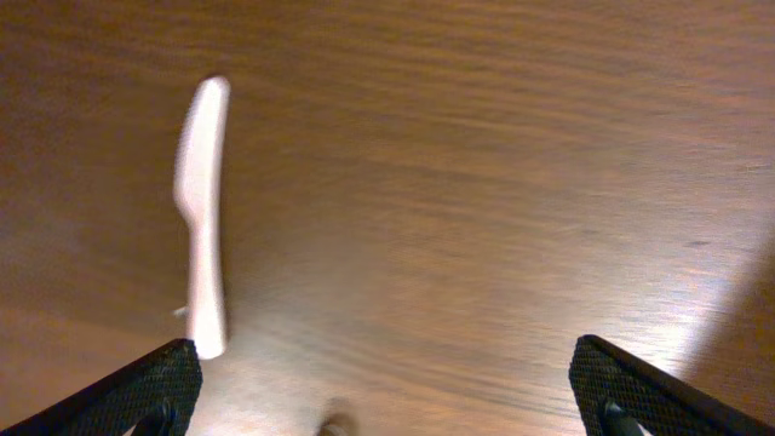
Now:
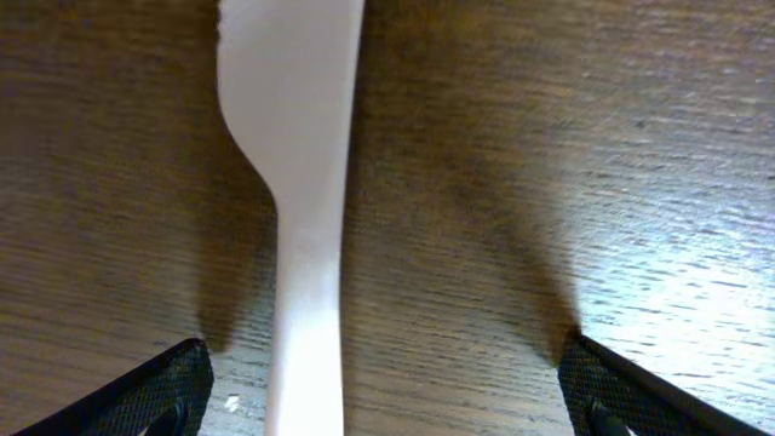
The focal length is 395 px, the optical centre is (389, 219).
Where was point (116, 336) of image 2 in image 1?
[147, 275]
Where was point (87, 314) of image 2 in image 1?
[138, 264]
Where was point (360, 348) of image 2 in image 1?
[235, 288]
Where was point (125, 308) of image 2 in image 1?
[151, 263]
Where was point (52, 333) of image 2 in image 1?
[124, 272]
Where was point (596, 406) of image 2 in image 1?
on the gripper
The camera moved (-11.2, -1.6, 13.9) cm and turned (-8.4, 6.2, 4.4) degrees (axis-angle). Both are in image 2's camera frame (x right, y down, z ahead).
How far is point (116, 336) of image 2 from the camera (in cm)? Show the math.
In image 1: (147, 275)
Lens distortion: small
With the camera's turn undone = (147, 275) rotated by (8.4, -6.2, -4.4) degrees = (91, 240)
Shift in y = 240 - 336 = -96 px
Pixels from centre = 240 - 219 = 21 px
Depth = (focal length * move down - pixels from centre * move ahead) / shift = (395 * (-1.6) - 21 * 13.9) / (-96) = (-632 - 291.9) / (-96) = -923.9 / (-96) = 9.6 cm
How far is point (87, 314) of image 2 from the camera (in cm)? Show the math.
In image 1: (138, 264)
Lens distortion: small
With the camera's turn undone = (138, 264) rotated by (8.4, -6.2, -4.4) degrees = (79, 229)
Shift in y = 229 - 314 = -85 px
Pixels from centre = 229 - 219 = 10 px
Depth = (focal length * move down - pixels from centre * move ahead) / shift = (395 * (-1.6) - 10 * 13.9) / (-85) = (-632 - 139) / (-85) = -771 / (-85) = 9.1 cm
